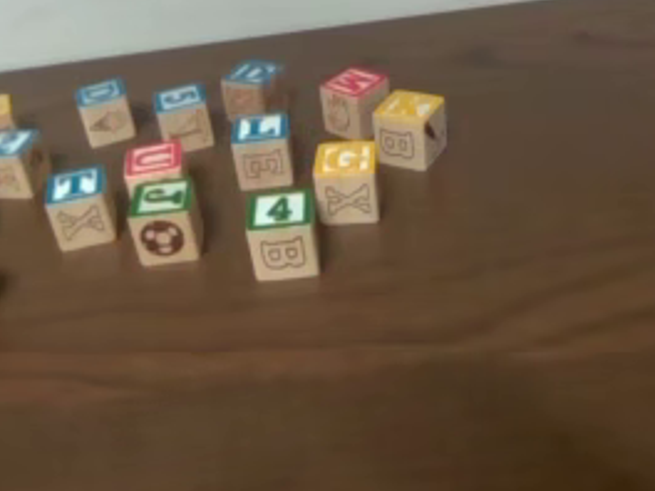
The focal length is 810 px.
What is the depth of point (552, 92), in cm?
48.4
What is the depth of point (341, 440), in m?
0.30
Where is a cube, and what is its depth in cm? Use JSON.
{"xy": [410, 115], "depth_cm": 42.4}
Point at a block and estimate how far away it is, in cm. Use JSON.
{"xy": [284, 251], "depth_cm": 37.0}
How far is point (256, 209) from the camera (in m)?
0.38
